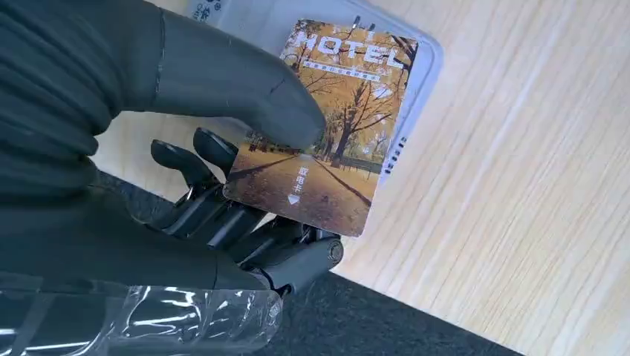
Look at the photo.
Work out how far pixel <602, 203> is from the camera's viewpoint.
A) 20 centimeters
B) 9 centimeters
A)
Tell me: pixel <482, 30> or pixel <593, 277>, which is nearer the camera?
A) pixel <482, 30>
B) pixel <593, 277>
A)
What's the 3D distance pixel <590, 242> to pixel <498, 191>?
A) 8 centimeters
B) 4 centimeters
A)
